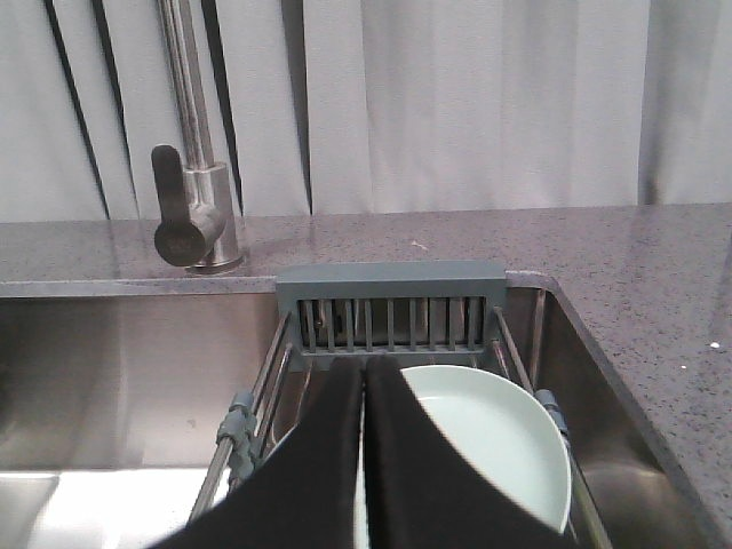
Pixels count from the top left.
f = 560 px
Straight-line distance, the plate at (492, 439) to point (324, 467): 27.7 cm.
The range from the camera to the plate at (492, 439) is 33.1 cm.
distance from point (345, 517) to point (539, 34) is roughly 58.6 cm
